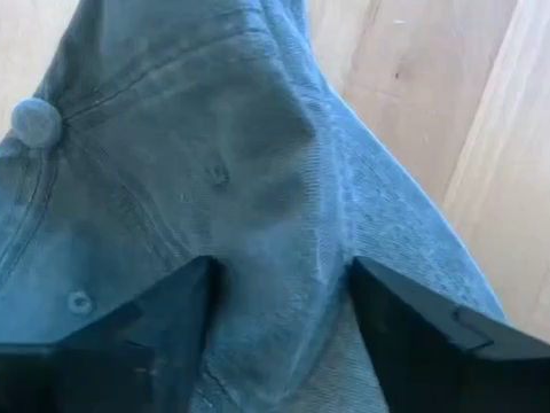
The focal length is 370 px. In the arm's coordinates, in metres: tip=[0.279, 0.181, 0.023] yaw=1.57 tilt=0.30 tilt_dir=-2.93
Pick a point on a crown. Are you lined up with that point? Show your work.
Crown: at (275, 230)
Going straight down, the gripper lands at: (283, 274)
Offset right in the image ≈ -0.002 m
Offset up in the image ≈ 0.014 m
Image right, in the arm's axes = (cos(yaw), sin(yaw)) = (cos(1.57), sin(1.57)) = (0.001, 1.000)
Image up, in the arm's axes = (-sin(yaw), cos(yaw)) = (-1.000, 0.001)
Move = offset right × image right + offset up × image up = -0.002 × (0.001, 1.000) + 0.014 × (-1.000, 0.001) = (-0.014, -0.002) m
Target = tip + move = (0.279, 0.181) + (-0.014, -0.002) = (0.265, 0.179) m
Length of the move = √((-0.014)² + (-0.002)²) = 0.014 m
Lined up (within 0.02 m)? 0.014 < 0.02, so yes
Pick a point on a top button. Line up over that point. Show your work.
Top button: at (34, 121)
Going straight down, the gripper lands at: (283, 274)
Offset right in the image ≈ -0.075 m
Offset up in the image ≈ 0.046 m
Image right, in the arm's axes = (cos(yaw), sin(yaw)) = (cos(1.57), sin(1.57)) = (0.001, 1.000)
Image up, in the arm's axes = (-sin(yaw), cos(yaw)) = (-1.000, 0.001)
Move = offset right × image right + offset up × image up = -0.075 × (0.001, 1.000) + 0.046 × (-1.000, 0.001) = (-0.046, -0.075) m
Target = tip + move = (0.279, 0.181) + (-0.046, -0.075) = (0.233, 0.106) m
Length of the move = √((-0.046)² + (-0.075)²) = 0.088 m
Lined up already (within 0.02 m)? 0.088 ≥ 0.02, so no
